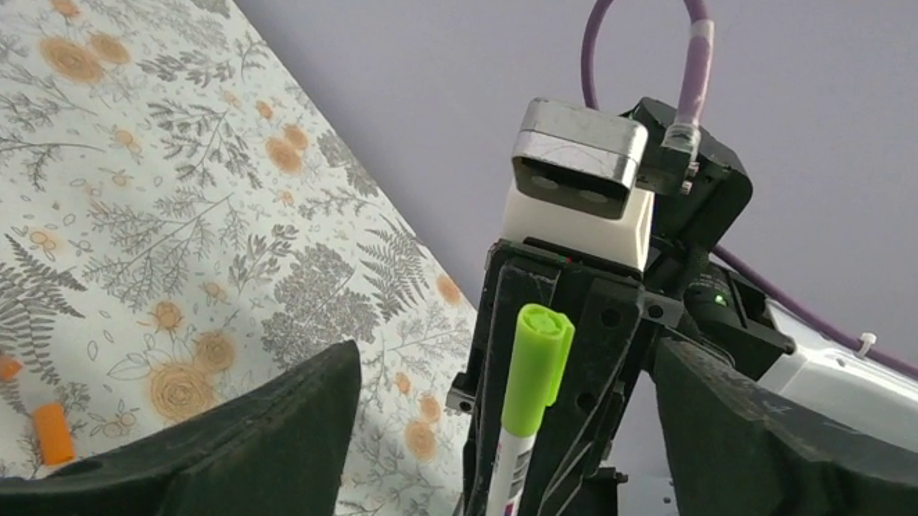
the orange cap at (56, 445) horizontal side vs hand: Left
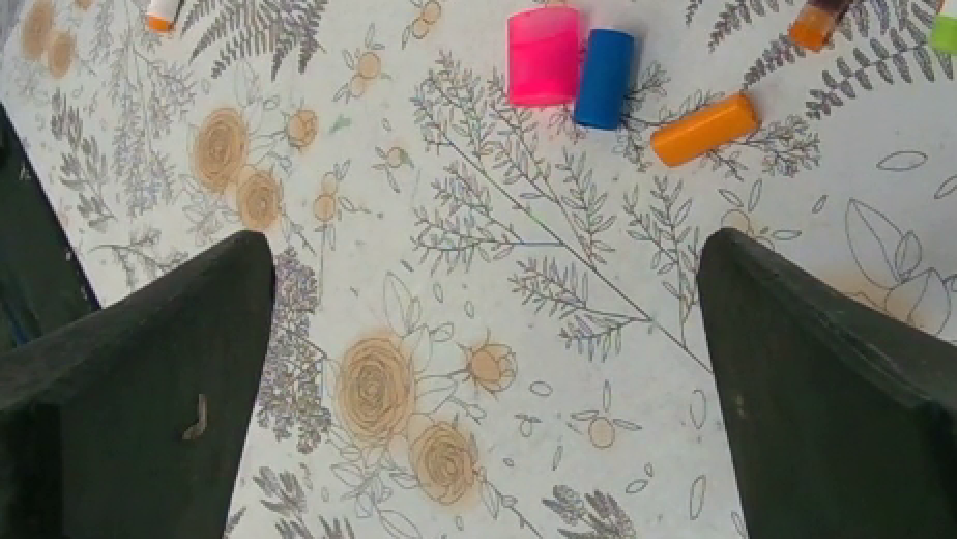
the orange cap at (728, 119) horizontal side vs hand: Right
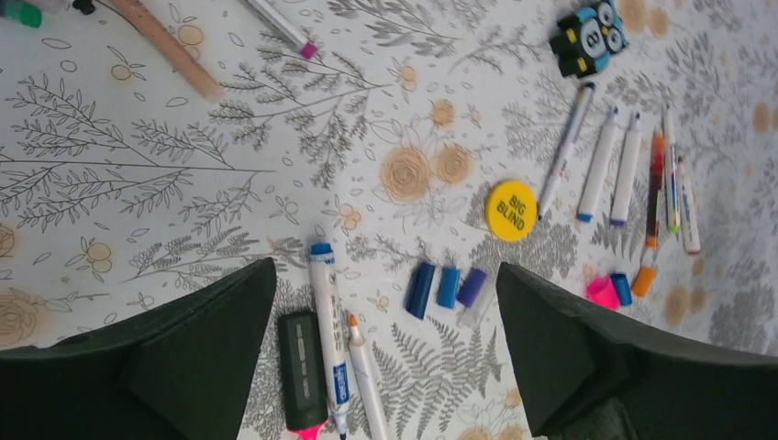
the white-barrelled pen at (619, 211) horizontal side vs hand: Right
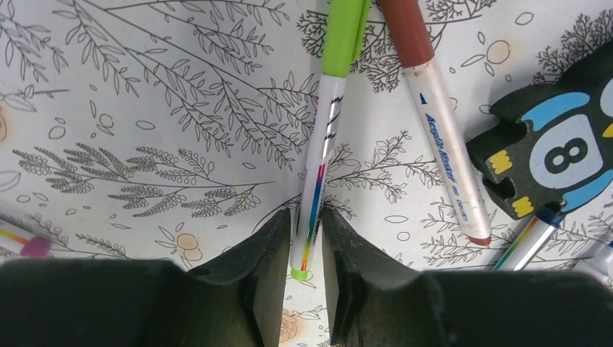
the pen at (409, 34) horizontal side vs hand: Right
